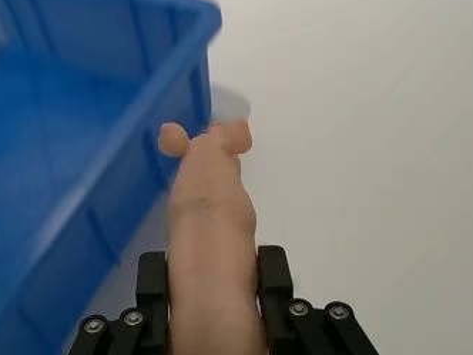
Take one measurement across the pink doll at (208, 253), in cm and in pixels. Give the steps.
True size: about 2.6 cm
Edge pixels: (167, 255), (256, 251)
Size in pixels = sqrt((256 - 167)^2 + (255 - 251)^2) = 89 px
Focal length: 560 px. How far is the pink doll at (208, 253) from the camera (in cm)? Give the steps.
Depth = focal length * true size / size in pixels = 560 * 2.6 / 89 = 16.4 cm
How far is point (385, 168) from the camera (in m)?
0.292
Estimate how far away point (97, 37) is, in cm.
33.2
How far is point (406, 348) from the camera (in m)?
0.231
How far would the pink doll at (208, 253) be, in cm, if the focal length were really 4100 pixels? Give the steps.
Depth = focal length * true size / size in pixels = 4100 * 2.6 / 89 = 119.8 cm
